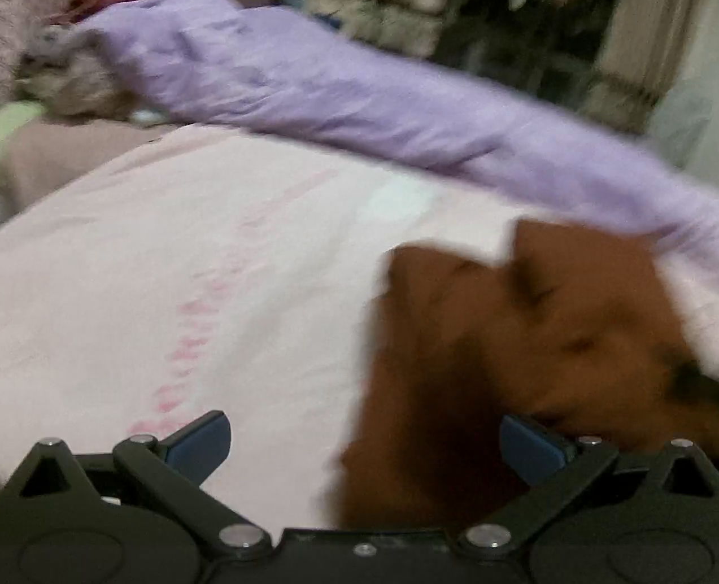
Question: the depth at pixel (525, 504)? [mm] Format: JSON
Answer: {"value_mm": 65}

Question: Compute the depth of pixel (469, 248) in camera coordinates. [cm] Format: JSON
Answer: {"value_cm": 47.6}

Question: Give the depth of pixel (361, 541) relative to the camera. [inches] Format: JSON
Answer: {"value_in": 2.3}

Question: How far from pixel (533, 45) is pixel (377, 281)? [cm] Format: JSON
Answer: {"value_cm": 341.9}

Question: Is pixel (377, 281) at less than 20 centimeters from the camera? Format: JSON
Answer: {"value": false}

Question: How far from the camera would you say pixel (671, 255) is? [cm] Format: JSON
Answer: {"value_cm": 61.7}

